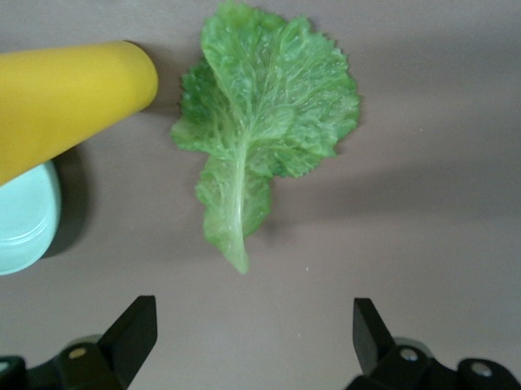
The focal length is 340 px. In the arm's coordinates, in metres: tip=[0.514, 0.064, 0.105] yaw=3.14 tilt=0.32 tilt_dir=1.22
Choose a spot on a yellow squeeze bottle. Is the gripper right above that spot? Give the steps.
Yellow squeeze bottle: pixel (69, 104)
Where the gripper would land: (280, 202)
Gap right in the picture ≈ -0.083 m
Gap up in the picture ≈ 0.094 m
Picture right, in the arm's axes = (cos(yaw), sin(yaw)) = (cos(3.14), sin(3.14)) = (-1.000, 0.002)
Picture up, in the arm's axes = (-sin(yaw), cos(yaw)) = (-0.002, -1.000)
Move = gap right × picture right + gap up × picture up = -0.083 × (-1.000, 0.002) + 0.094 × (-0.002, -1.000) = (0.083, -0.094) m
Goal = tip + move = (0.514, 0.064) + (0.083, -0.094) = (0.597, -0.030) m
Distance to move = √(0.083² + (-0.094)²) = 0.125 m
Lined up (within 0.02 m)? 0.125 ≥ 0.02, so no
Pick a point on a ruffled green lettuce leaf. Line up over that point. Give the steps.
Ruffled green lettuce leaf: pixel (264, 122)
Where the gripper would land: (280, 202)
Gap right in the picture ≈ -0.007 m
Gap up in the picture ≈ 0.069 m
Picture right, in the arm's axes = (cos(yaw), sin(yaw)) = (cos(3.14), sin(3.14)) = (-1.000, 0.002)
Picture up, in the arm's axes = (-sin(yaw), cos(yaw)) = (-0.002, -1.000)
Move = gap right × picture right + gap up × picture up = -0.007 × (-1.000, 0.002) + 0.069 × (-0.002, -1.000) = (0.007, -0.069) m
Goal = tip + move = (0.514, 0.064) + (0.007, -0.069) = (0.521, -0.005) m
Distance to move = √(0.007² + (-0.069)²) = 0.069 m
Lined up before the move (within 0.02 m)? 0.069 ≥ 0.02, so no
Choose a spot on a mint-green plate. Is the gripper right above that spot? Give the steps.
Mint-green plate: pixel (22, 217)
Where the gripper would land: (280, 202)
Gap right in the picture ≈ -0.225 m
Gap up in the picture ≈ -0.021 m
Picture right, in the arm's axes = (cos(yaw), sin(yaw)) = (cos(3.14), sin(3.14)) = (-1.000, 0.002)
Picture up, in the arm's axes = (-sin(yaw), cos(yaw)) = (-0.002, -1.000)
Move = gap right × picture right + gap up × picture up = -0.225 × (-1.000, 0.002) + (-0.021) × (-0.002, -1.000) = (0.225, 0.021) m
Goal = tip + move = (0.514, 0.064) + (0.225, 0.021) = (0.739, 0.085) m
Distance to move = √(0.225² + 0.021²) = 0.226 m
Lined up (within 0.02 m)? 0.226 ≥ 0.02, so no
